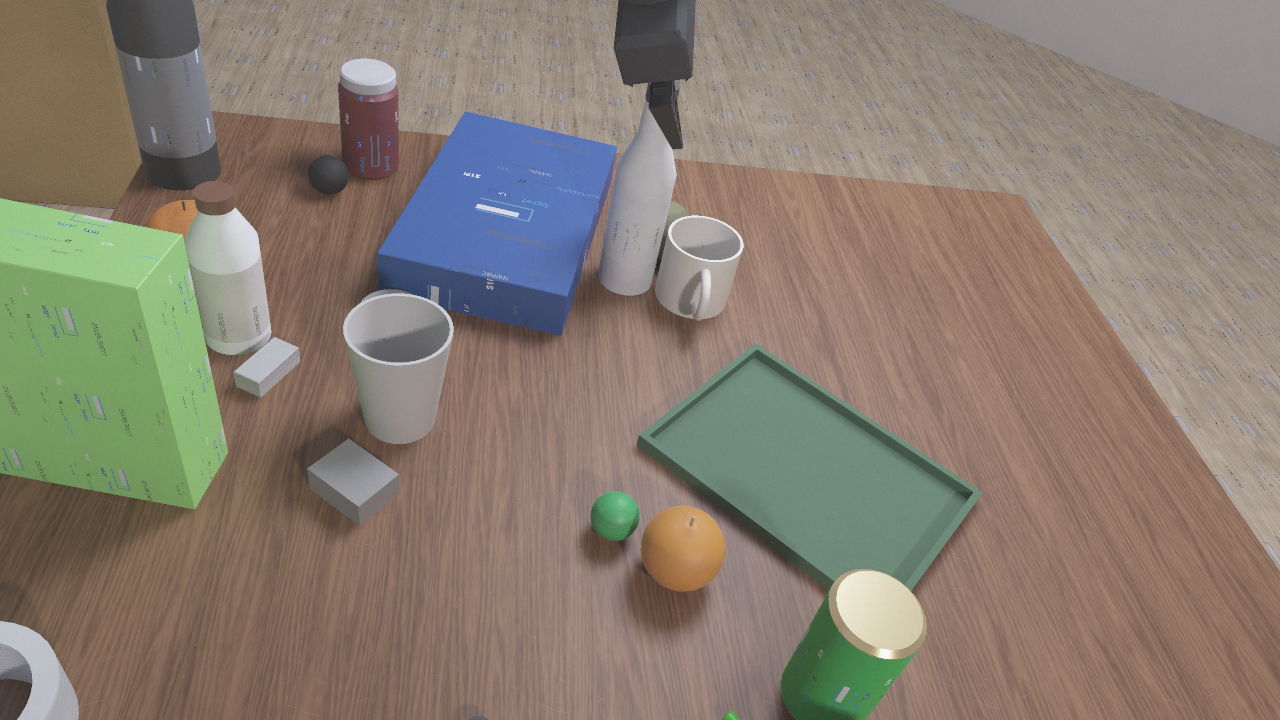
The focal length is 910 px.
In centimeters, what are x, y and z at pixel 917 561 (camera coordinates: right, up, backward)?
(23.7, -17.2, -77.9)

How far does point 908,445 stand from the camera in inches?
33.98

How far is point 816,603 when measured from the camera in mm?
734

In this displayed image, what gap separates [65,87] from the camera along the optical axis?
66.64 inches

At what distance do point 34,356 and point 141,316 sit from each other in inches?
3.91

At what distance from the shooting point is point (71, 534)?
667 mm

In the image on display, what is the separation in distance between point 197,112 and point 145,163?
0.285 ft

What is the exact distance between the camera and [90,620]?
62.3cm

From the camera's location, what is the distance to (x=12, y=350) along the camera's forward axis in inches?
23.54

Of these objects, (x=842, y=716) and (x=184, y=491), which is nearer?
(x=842, y=716)

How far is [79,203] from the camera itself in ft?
6.114

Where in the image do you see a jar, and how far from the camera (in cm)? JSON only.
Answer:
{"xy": [369, 118], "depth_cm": 98.9}

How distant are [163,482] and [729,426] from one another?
47.5 cm

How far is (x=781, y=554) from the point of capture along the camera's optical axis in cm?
76.2

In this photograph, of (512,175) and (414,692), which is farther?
(512,175)

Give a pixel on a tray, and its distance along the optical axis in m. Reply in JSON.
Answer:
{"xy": [810, 472], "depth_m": 0.832}

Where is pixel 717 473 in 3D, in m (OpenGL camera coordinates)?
(0.069, -0.101, -0.812)

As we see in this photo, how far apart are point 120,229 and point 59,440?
7.10 inches

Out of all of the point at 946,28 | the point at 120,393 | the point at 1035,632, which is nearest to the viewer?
the point at 120,393
